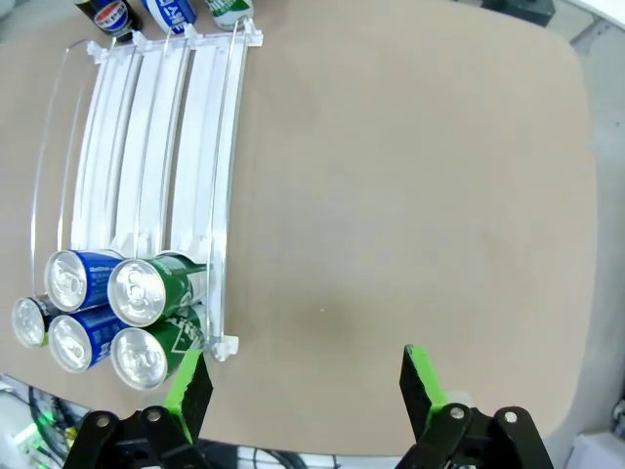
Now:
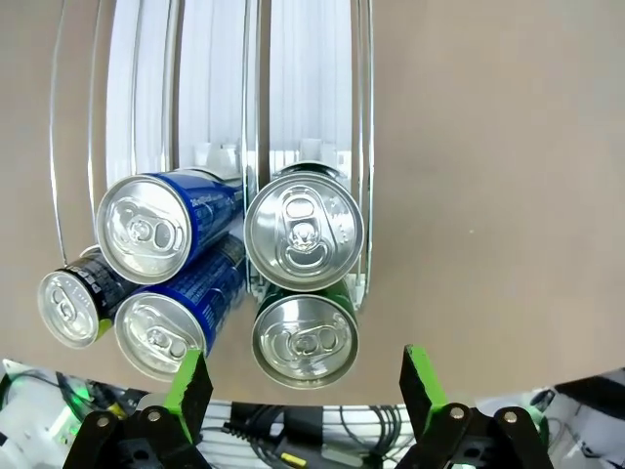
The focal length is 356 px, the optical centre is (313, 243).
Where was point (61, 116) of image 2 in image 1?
[47, 196]
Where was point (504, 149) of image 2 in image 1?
[353, 242]
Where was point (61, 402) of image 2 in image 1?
[29, 417]
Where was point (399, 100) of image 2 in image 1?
[265, 206]
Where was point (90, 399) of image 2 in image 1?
[53, 420]
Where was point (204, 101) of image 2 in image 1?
[135, 201]
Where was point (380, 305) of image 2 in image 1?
[248, 361]
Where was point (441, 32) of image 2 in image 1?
[304, 150]
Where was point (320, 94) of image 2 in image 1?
[208, 202]
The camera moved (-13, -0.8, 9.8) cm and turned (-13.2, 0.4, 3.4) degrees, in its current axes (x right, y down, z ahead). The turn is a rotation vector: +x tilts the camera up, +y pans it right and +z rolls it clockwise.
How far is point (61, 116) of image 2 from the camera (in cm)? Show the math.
In image 1: (47, 196)
Lens distortion: too large to triangulate
Depth ≈ 27.1 cm
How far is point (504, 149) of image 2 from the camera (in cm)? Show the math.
In image 1: (353, 242)
Lens distortion: too large to triangulate
Depth ≈ 27.5 cm
